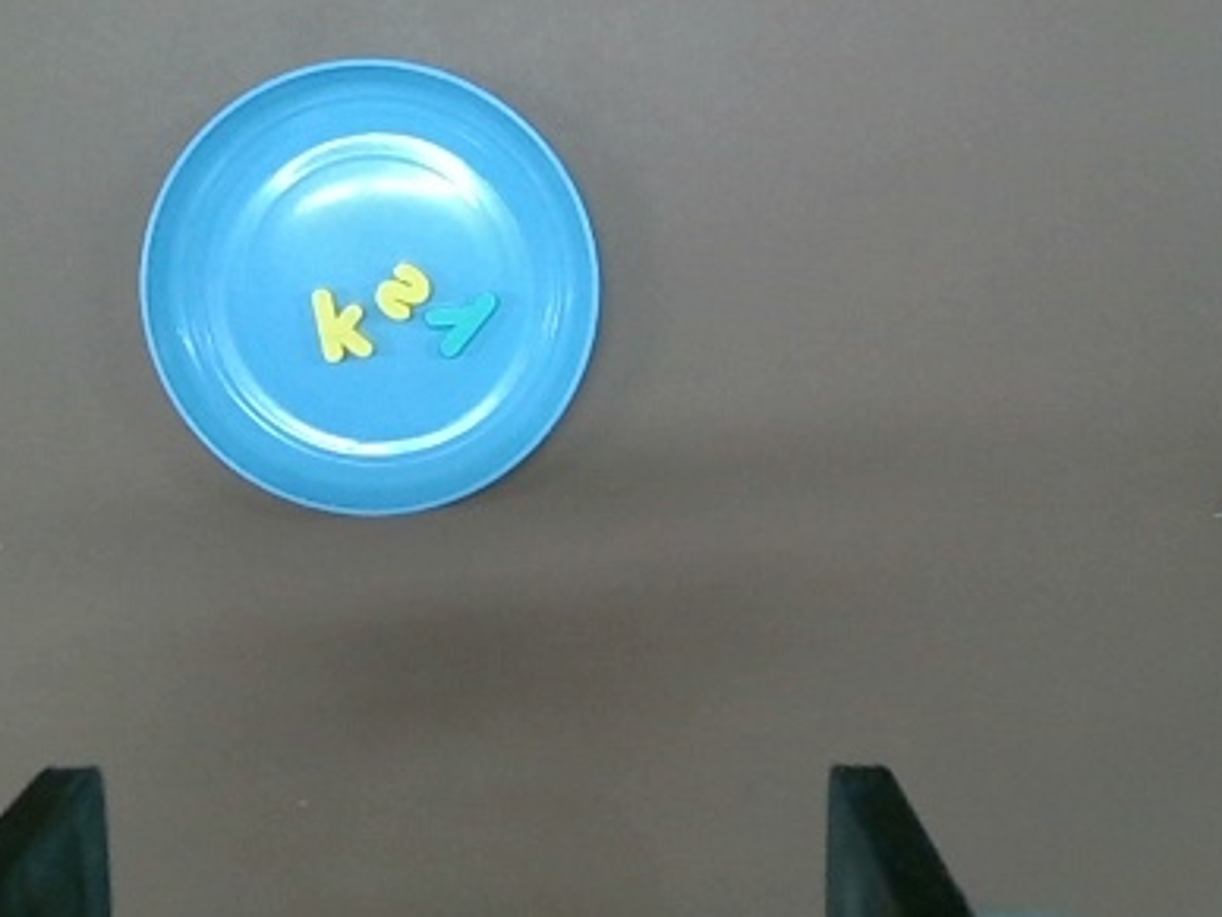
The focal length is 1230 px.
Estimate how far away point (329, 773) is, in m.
0.571
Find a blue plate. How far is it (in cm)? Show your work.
Location: (366, 269)
Opposite edges: (143, 286), (596, 286)
Apparent span = 596 - 143 = 453 px
Actual span ≈ 19.5 cm
Depth = focal length * actual span / apparent span = 1230 * 19.5 / 453 = 52.9 cm
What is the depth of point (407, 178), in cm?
54.1
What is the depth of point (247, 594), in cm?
56.1
